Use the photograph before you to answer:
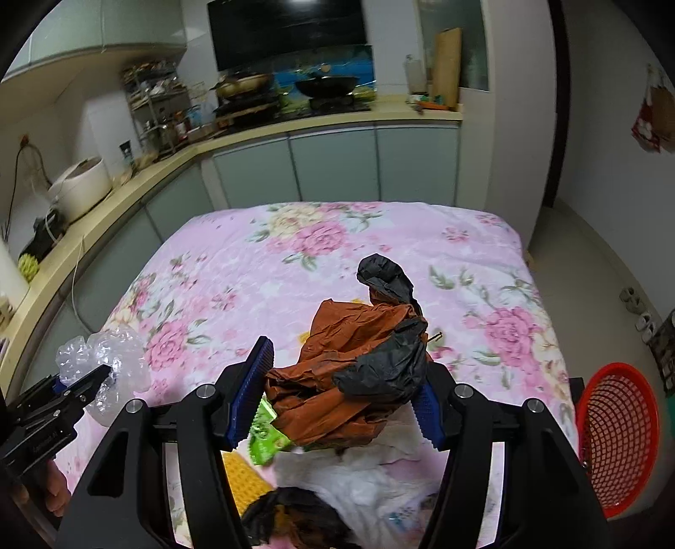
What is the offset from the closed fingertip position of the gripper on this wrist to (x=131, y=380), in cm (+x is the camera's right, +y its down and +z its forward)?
(-16.2, 4.5, 1.7)

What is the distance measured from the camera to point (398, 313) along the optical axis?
0.11 m

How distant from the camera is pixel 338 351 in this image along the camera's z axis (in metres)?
0.10

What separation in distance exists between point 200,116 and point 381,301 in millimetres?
1657

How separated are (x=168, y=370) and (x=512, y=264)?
473mm

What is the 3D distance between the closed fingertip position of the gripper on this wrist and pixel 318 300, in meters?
0.18

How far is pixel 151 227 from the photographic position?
71.2 cm

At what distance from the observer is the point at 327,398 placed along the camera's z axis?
0.292ft

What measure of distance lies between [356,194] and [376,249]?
864 mm

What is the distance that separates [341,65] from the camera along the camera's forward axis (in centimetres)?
113.9

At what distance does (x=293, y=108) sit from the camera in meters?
1.27

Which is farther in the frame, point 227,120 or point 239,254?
point 227,120

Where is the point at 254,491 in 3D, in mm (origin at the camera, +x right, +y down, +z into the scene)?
(-63, 167, 144)

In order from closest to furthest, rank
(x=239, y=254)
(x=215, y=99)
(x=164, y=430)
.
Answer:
1. (x=164, y=430)
2. (x=239, y=254)
3. (x=215, y=99)

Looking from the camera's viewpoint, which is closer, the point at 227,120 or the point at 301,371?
the point at 301,371

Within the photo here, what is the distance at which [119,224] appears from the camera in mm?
558

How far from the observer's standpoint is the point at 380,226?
397 mm

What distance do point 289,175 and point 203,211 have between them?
43.2cm

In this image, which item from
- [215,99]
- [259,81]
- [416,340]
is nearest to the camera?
[416,340]

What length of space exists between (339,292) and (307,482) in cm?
22.2

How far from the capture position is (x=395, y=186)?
1.12 m

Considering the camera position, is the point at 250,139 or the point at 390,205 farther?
the point at 250,139

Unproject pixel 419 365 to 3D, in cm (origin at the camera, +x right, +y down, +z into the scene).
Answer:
(2.9, 3.0, 8.2)

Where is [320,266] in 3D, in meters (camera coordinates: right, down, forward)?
(-0.019, -0.015, 0.352)

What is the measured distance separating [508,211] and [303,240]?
0.94 meters

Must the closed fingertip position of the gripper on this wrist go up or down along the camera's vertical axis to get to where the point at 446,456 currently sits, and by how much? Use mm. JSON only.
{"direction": "down", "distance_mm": 109}

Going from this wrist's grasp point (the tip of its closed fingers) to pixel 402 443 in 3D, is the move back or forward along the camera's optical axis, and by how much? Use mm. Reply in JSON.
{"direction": "forward", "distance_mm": 34}
